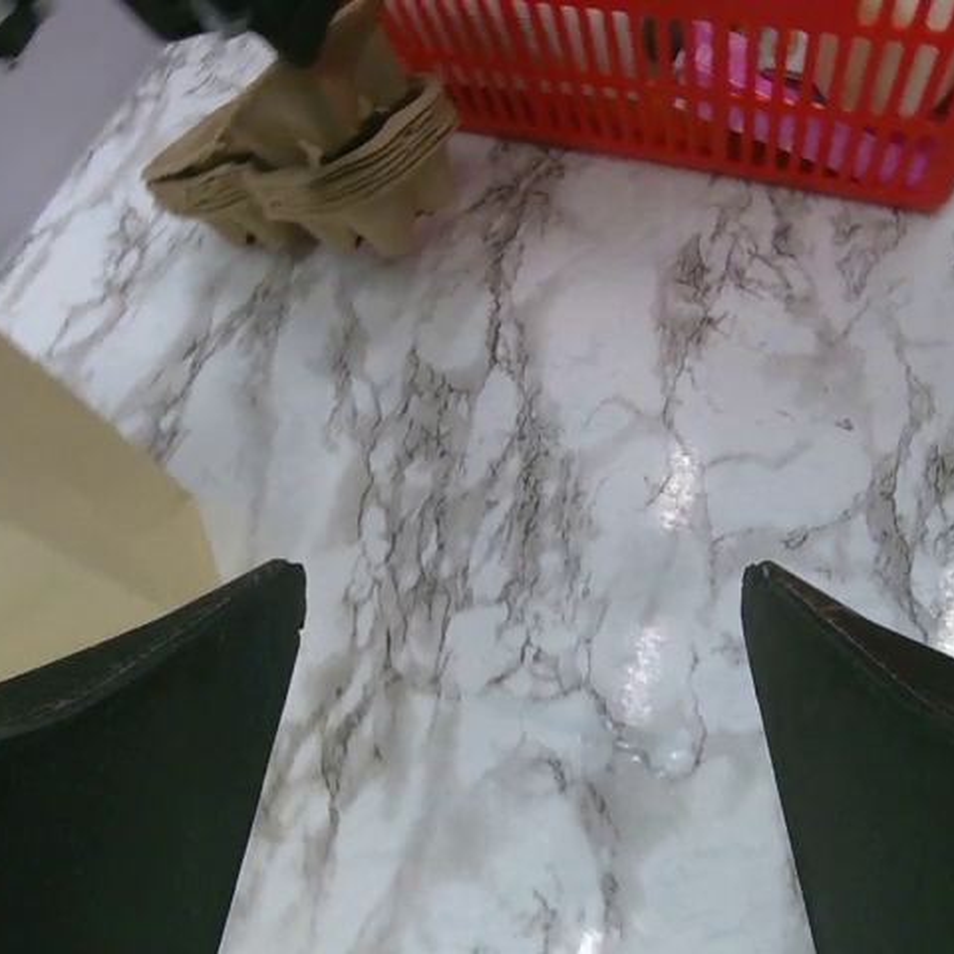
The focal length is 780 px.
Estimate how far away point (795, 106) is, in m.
0.408
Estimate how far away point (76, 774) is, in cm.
8.0
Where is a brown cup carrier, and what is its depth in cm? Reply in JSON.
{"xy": [330, 154], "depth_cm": 39.4}
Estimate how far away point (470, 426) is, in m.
0.431
